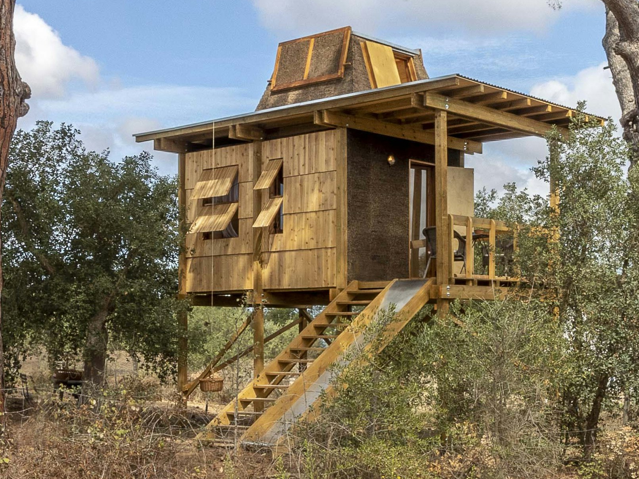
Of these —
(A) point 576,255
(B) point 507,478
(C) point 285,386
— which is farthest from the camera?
(C) point 285,386

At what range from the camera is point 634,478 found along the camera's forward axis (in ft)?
28.5

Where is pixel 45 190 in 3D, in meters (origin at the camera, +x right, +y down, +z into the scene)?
(-3.86, -0.70, 13.19)

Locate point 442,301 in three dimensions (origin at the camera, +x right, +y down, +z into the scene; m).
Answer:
(1.56, 0.79, 11.60)

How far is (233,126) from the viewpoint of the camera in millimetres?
13960

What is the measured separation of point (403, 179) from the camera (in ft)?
45.9

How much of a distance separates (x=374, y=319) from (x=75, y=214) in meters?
5.51

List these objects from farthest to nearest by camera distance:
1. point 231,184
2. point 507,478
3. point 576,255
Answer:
point 231,184
point 576,255
point 507,478

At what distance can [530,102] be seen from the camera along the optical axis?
41.0 feet

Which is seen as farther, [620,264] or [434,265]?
[434,265]

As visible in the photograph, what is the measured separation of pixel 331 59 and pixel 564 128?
386 centimetres

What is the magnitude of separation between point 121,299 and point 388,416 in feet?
20.9

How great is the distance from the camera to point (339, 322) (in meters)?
12.2

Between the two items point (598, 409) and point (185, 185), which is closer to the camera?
point (598, 409)

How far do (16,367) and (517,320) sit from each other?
776 cm

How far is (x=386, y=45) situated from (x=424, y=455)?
28.2 feet

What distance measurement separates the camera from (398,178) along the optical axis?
1392 cm

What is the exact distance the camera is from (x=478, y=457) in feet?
26.7

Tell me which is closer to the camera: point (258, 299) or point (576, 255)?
point (576, 255)

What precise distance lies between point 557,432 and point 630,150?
12.0 feet

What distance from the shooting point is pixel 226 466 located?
25.8 feet

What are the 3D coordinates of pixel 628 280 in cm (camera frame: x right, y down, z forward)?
(315, 42, 915)

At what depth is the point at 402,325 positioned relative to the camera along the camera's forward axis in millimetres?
10955
